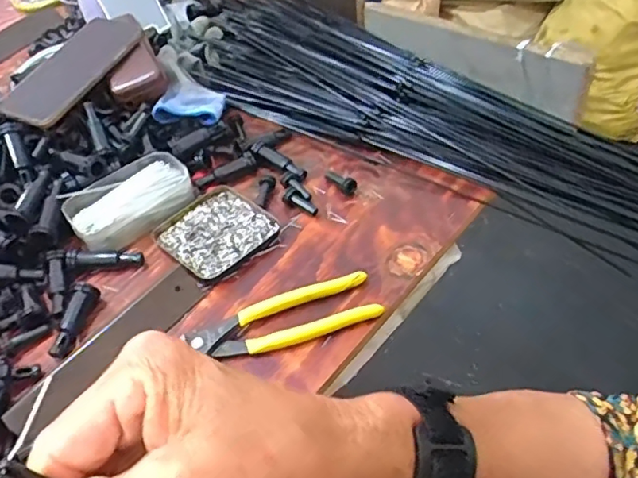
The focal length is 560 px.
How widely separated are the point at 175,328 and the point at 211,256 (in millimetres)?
79

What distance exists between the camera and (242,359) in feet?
1.499

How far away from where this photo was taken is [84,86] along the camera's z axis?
60.4cm

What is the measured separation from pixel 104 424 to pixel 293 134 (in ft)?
1.593

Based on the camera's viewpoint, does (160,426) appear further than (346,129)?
No

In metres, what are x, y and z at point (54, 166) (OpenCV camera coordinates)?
(-0.271, -0.074, 0.587)

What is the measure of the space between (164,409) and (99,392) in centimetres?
2.3

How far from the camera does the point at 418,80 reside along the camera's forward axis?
633 mm

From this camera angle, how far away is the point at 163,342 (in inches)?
8.00

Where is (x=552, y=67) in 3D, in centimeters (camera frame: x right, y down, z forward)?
(23.4, -17.1, 56.0)

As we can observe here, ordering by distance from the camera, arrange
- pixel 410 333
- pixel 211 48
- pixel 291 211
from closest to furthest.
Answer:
pixel 291 211 < pixel 211 48 < pixel 410 333

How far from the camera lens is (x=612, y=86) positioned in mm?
1402

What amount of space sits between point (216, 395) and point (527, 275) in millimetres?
1185

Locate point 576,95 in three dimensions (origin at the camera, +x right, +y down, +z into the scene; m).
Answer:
(0.259, -0.144, 0.562)

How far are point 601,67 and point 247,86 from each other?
1049mm

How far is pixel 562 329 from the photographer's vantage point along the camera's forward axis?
132.0 centimetres

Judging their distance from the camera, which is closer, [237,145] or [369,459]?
[369,459]

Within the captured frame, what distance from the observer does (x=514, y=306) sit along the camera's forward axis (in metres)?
1.320

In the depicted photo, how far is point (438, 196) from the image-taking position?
1.876 feet

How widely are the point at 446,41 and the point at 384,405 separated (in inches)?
19.61

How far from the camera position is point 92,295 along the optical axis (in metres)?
0.500

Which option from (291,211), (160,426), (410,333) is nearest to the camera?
(160,426)

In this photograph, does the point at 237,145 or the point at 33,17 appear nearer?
the point at 237,145
